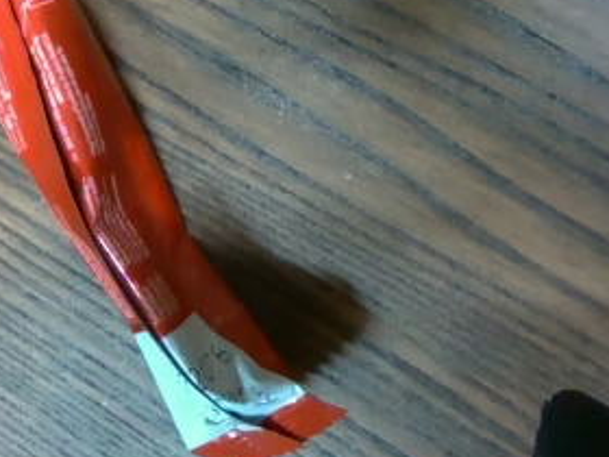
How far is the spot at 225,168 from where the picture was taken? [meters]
It's 0.133 m away.
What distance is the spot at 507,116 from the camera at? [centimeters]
Roughly 12.3 cm from the viewpoint.
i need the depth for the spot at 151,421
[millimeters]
Its depth is about 151 mm.
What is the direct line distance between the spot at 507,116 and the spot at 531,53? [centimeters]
1.1 cm or so.
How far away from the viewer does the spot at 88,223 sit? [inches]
Close to 4.7 in.
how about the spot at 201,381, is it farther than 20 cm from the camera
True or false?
False
